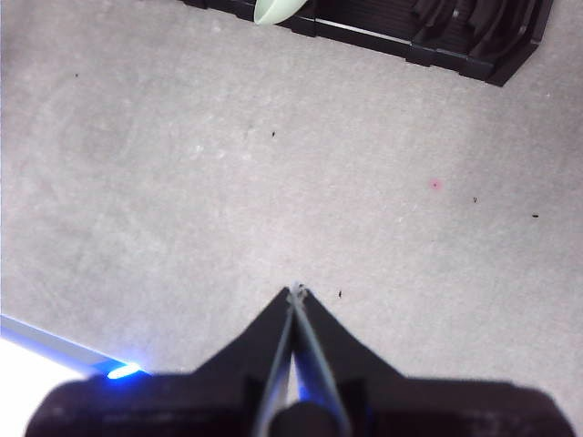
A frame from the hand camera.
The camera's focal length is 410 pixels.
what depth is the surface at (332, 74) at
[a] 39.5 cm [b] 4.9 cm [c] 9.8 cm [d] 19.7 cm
[a]
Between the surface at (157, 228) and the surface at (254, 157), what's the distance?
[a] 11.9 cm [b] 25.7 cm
[a]
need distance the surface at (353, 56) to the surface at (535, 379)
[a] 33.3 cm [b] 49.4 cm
[a]
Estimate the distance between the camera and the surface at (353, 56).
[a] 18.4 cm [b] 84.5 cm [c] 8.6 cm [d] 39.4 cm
[d]
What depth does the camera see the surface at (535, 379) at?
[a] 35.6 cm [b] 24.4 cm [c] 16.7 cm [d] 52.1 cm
[a]
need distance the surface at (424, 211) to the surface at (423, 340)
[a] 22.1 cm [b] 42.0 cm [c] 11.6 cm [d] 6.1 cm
[c]
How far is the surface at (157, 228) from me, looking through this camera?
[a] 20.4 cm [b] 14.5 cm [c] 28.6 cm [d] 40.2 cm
[d]
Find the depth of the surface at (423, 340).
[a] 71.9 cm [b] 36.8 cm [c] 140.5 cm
[b]
